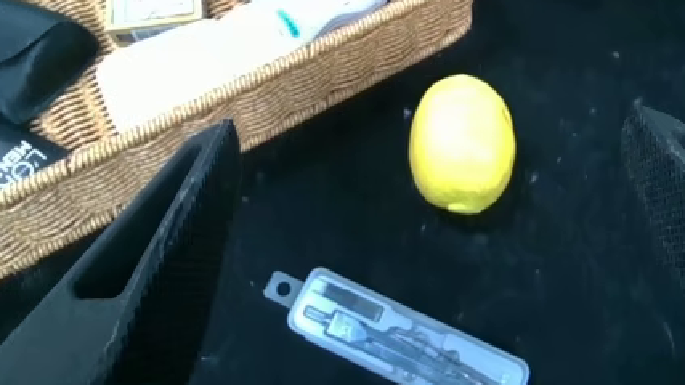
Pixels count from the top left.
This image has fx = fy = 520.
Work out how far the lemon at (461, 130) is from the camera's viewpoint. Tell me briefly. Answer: Along the camera's viewing axis, the lemon at (461, 130) is 28 centimeters out.
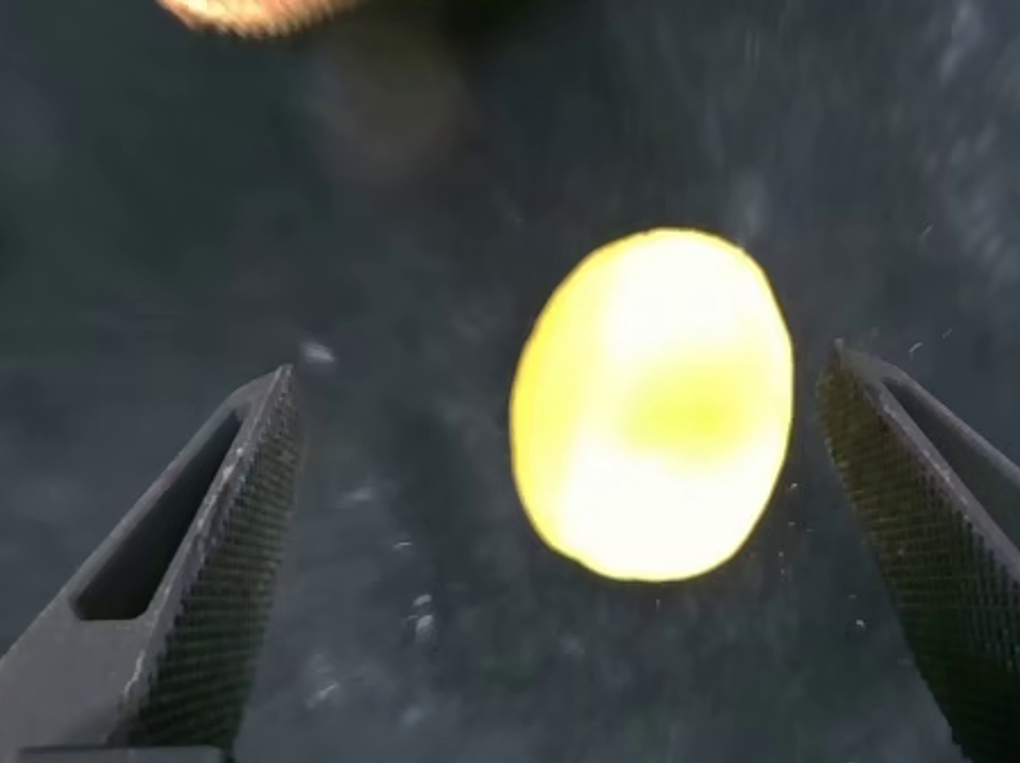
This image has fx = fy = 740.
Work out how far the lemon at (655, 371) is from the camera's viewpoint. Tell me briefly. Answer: Along the camera's viewing axis, the lemon at (655, 371) is 16 centimeters out.
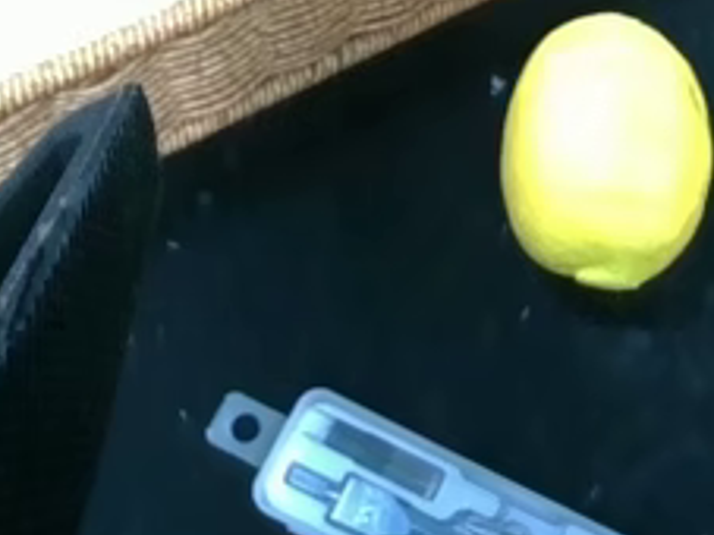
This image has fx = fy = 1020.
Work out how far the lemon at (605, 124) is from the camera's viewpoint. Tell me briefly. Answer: Along the camera's viewing axis, the lemon at (605, 124) is 27 centimeters out.
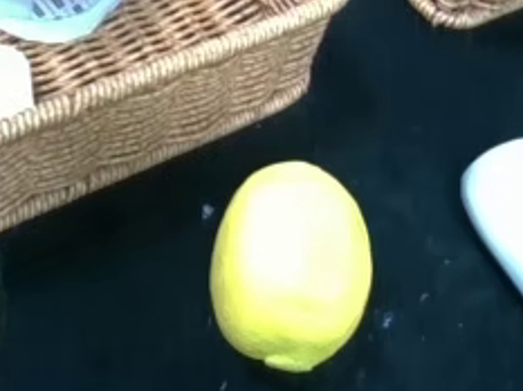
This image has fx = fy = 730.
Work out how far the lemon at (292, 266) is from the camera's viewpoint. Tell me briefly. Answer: Along the camera's viewing axis, the lemon at (292, 266) is 25 centimeters out.
